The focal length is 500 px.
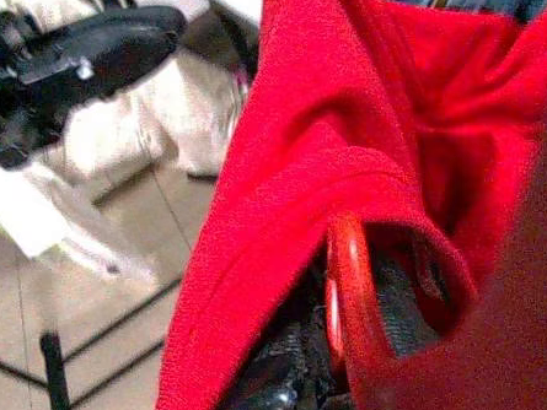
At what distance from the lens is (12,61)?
227 millimetres

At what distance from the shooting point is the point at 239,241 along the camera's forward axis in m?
0.078

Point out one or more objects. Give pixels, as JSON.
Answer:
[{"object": "thin red hanger", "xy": [342, 296]}]

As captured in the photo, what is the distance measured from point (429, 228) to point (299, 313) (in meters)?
0.028

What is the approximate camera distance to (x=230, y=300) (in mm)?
72

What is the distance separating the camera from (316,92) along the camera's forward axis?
0.365 feet

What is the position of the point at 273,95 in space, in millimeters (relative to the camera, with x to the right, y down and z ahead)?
(0, -25, 114)

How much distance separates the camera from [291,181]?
0.271ft

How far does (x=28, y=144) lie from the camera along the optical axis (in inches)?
9.37

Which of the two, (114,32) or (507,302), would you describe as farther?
(114,32)

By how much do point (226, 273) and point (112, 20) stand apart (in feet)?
0.655

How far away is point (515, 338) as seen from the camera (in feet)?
0.251

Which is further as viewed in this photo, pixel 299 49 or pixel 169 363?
pixel 299 49

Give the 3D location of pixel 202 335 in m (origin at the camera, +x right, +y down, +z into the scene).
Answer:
(-0.010, 0.019, 0.071)

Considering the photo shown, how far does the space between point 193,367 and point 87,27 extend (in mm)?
211

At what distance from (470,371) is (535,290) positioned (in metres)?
0.017

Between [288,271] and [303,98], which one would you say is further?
[303,98]

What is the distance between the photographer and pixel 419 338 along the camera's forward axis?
7.7cm
